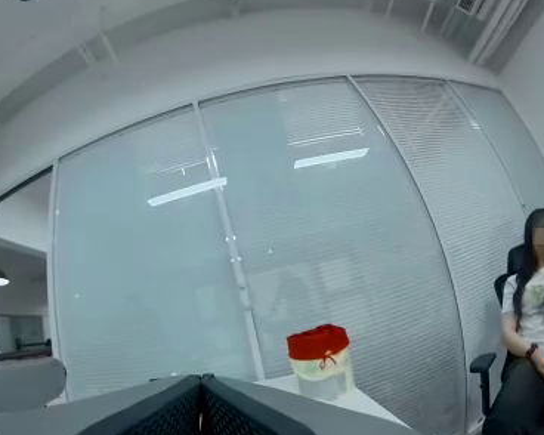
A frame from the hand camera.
Prompt: What's the z-distance of the red-topped container from the camera? Answer "not visible" if you can't see it.
Response: 49.1 cm

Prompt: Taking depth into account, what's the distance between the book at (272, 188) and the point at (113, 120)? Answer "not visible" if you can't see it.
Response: not visible

